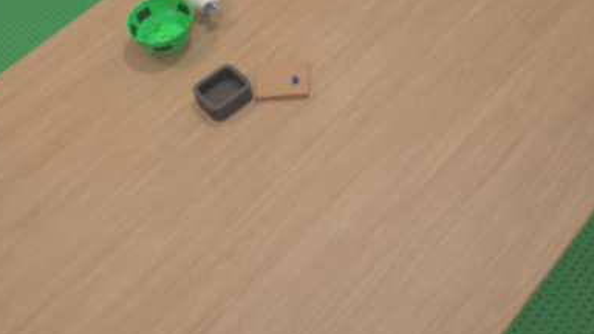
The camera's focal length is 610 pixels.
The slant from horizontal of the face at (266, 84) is 0 deg.
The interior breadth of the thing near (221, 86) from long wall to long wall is 5.0 centimeters.
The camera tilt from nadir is 32 deg.
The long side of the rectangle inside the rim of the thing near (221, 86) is 6.0 centimeters.
